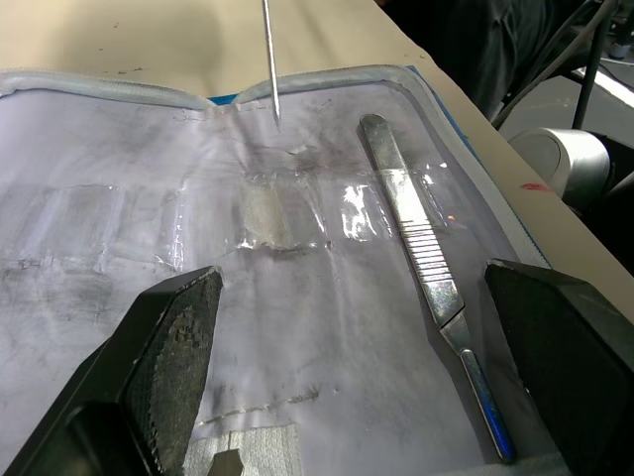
Query: How far away does pixel column 418, row 234 sit from the point where this was shot in inches?
Result: about 4.4 inches
Query: If I'm looking through this camera, how far away is pixel column 522, row 363 in inches?
Result: about 3.3 inches
Query: What distance separates pixel column 386, row 397 from the camera in inches?
Result: about 3.3 inches
Query: Range to pixel column 141, row 282 in inches?
Result: about 4.0 inches
Query: what is distance of pixel column 397, row 398 to the camera
Answer in inches.
Result: about 3.3 inches
Query: Which of the two, pixel column 476, row 426 or pixel column 23, row 29, is further from the camera?
Result: pixel column 23, row 29
